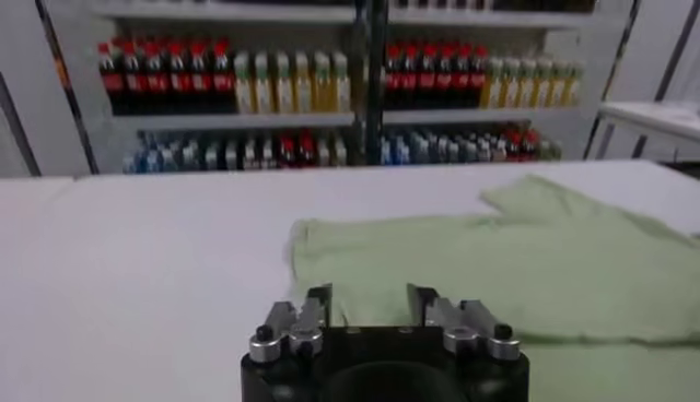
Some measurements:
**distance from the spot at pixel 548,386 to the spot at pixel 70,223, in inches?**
24.5 inches

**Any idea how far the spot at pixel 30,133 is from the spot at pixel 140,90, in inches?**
38.0 inches

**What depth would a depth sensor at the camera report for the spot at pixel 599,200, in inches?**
25.0 inches

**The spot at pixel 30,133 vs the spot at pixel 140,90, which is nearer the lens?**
the spot at pixel 140,90

